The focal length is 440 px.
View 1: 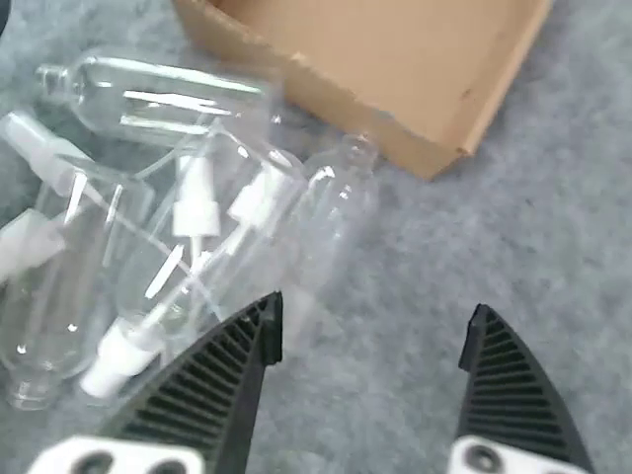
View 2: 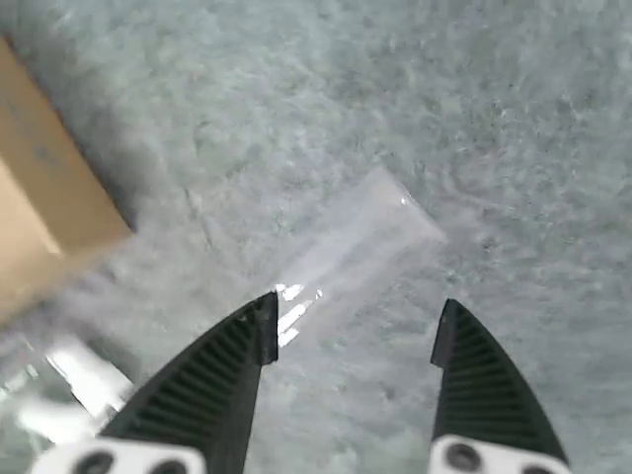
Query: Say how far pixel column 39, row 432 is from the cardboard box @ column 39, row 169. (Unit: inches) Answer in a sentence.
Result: The Euclidean distance from pixel column 39, row 432 to the cardboard box @ column 39, row 169 measures 6.0 inches.
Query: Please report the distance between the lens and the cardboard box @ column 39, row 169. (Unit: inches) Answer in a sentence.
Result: The z-distance from the camera to the cardboard box @ column 39, row 169 is 7.7 inches.
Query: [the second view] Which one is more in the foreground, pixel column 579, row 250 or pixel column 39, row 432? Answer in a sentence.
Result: Out of pixel column 579, row 250 and pixel column 39, row 432, closest to the camera is pixel column 579, row 250.
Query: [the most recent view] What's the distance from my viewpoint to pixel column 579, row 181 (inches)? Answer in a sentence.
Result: Measured from the camera, pixel column 579, row 181 is 7.8 inches away.
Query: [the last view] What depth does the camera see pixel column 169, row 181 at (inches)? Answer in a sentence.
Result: From where the picture was taken, pixel column 169, row 181 is about 8.7 inches away.
